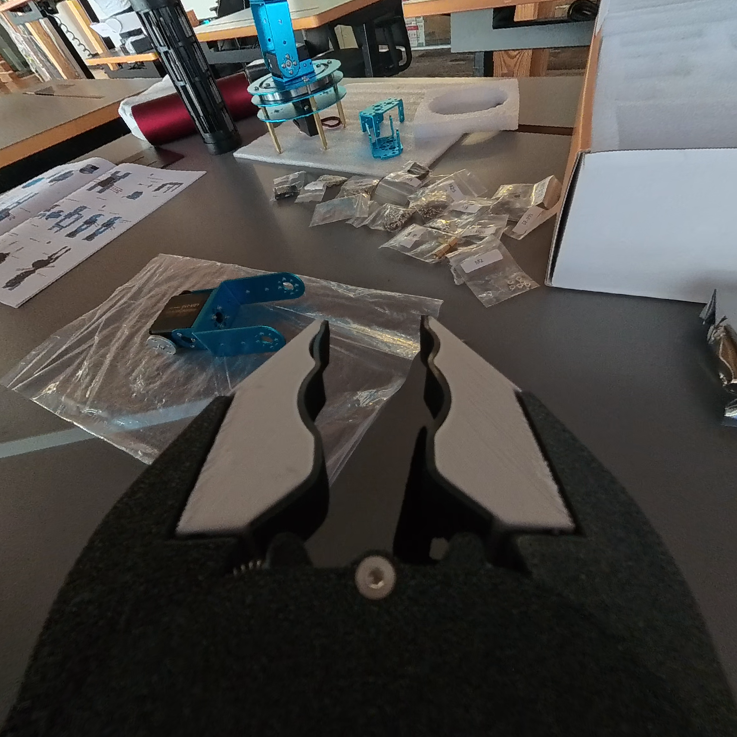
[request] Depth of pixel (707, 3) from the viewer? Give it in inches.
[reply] Roughly 10.6 inches
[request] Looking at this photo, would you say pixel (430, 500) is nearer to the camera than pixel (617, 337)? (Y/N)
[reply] Y
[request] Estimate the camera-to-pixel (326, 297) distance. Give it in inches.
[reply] Roughly 10.7 inches
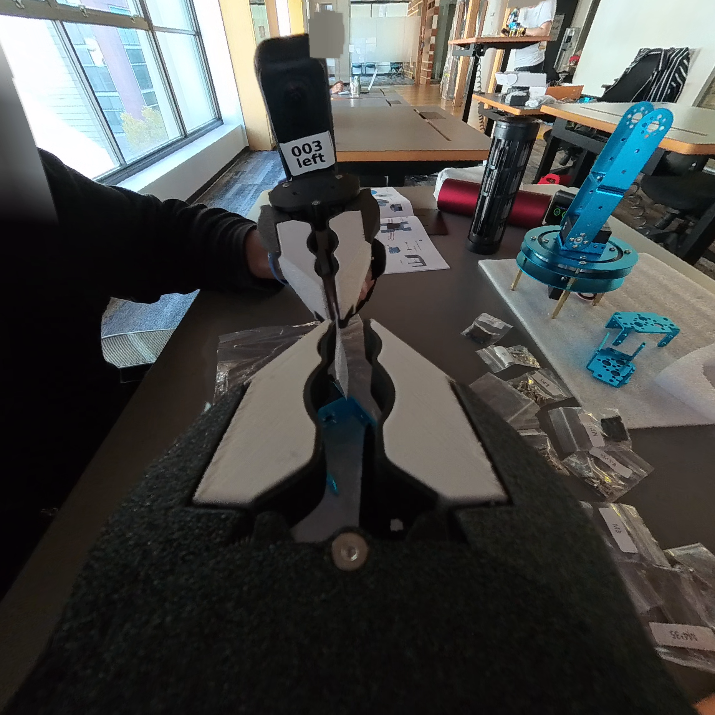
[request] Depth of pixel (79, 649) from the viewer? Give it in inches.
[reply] Roughly 1.7 inches
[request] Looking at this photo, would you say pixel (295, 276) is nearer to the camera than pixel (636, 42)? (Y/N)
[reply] Y
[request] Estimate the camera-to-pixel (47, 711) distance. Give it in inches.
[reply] Roughly 1.5 inches
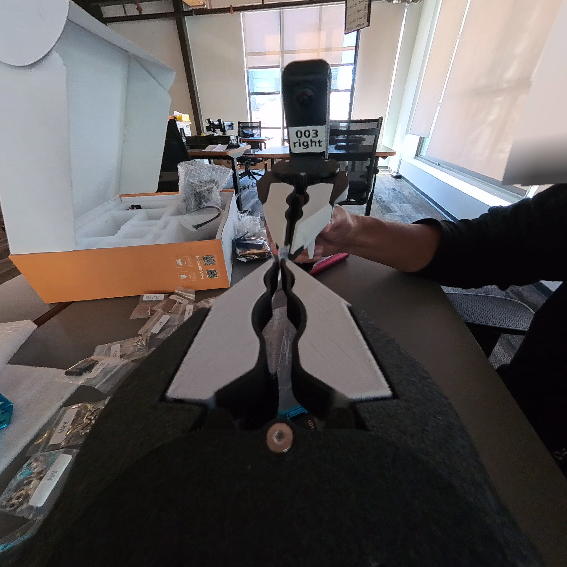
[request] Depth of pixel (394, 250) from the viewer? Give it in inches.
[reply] Roughly 14.6 inches
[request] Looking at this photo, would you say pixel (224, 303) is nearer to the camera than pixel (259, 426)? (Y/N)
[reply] Y
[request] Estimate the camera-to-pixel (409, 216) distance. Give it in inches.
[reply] Roughly 114.2 inches
